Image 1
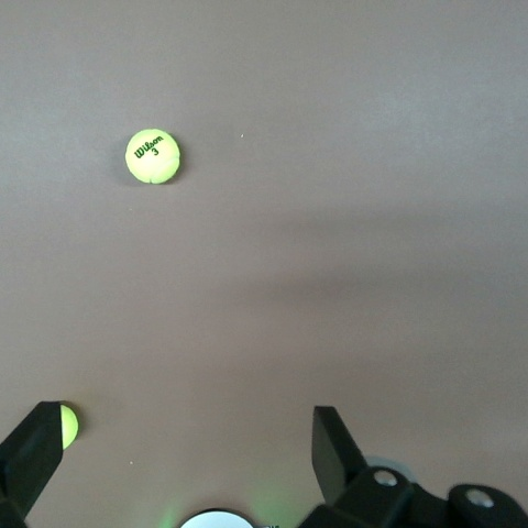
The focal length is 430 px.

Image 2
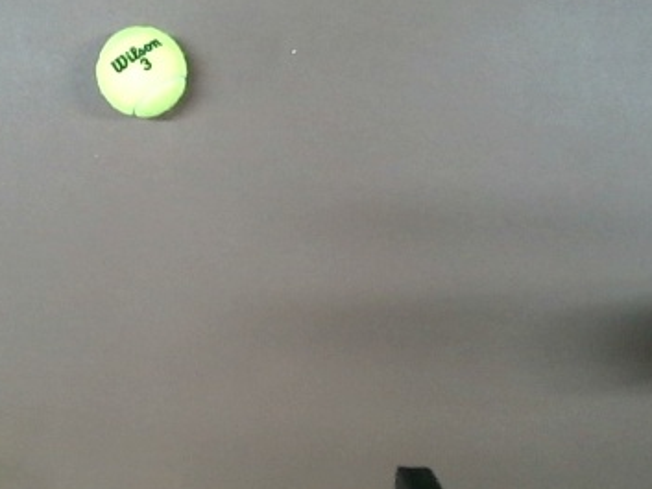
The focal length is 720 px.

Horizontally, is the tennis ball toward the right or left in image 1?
left
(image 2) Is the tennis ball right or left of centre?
left
